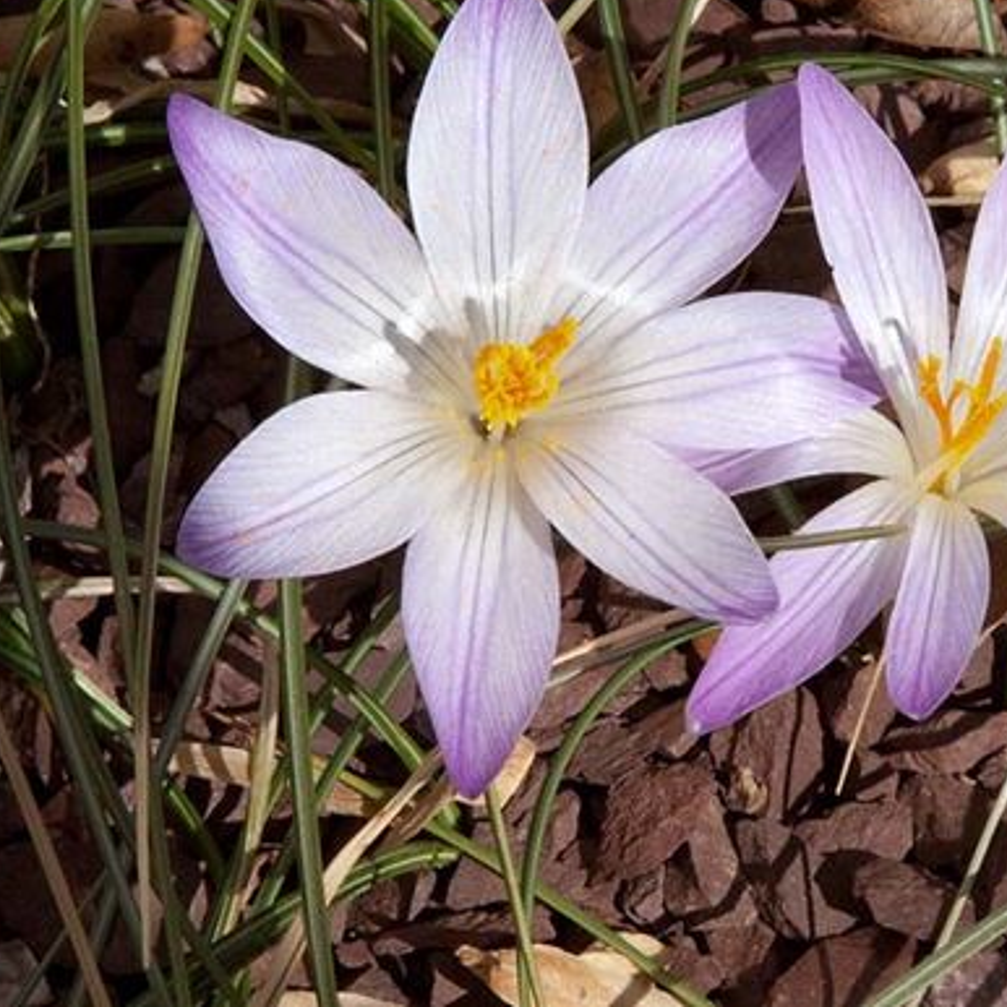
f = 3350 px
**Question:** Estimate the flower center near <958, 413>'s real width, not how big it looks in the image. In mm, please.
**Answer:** 6 millimeters.

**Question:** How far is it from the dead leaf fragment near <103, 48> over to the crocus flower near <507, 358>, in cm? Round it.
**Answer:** 8 centimeters.

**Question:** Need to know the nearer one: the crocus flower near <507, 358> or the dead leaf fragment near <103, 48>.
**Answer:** The crocus flower.

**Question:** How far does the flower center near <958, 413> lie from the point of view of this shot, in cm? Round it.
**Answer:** 29 centimeters.

